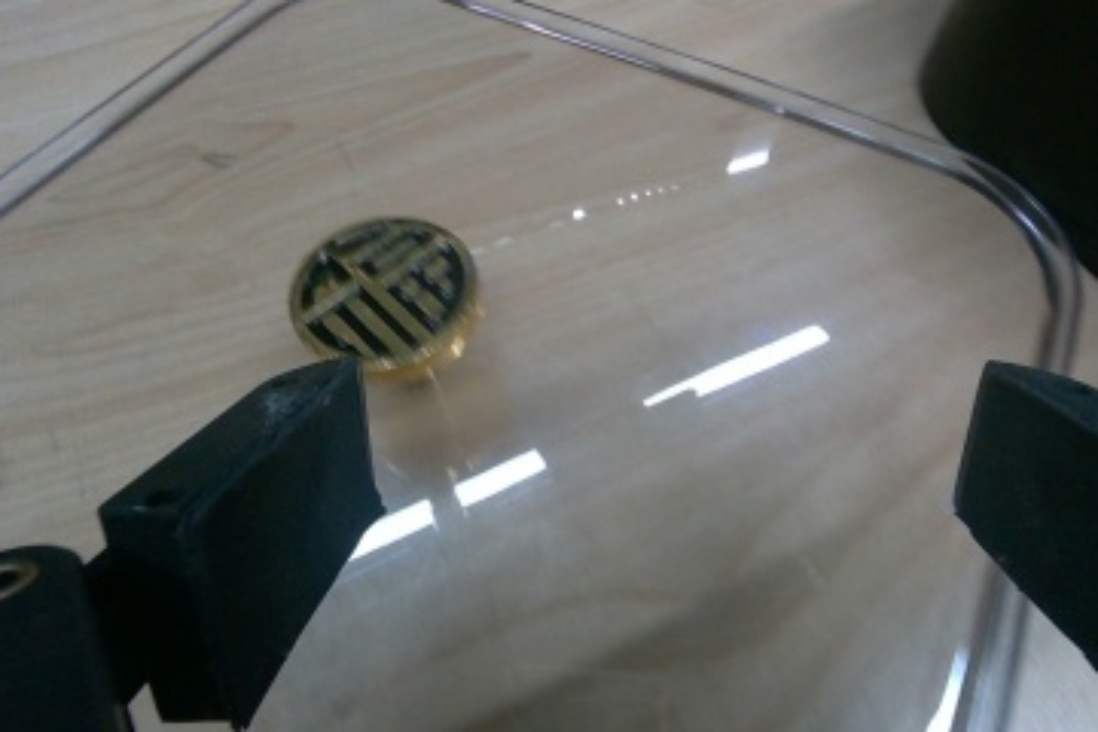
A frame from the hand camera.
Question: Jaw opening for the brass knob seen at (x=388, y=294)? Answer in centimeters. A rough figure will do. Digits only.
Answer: 3

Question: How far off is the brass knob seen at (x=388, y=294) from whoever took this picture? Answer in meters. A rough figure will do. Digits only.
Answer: 0.12

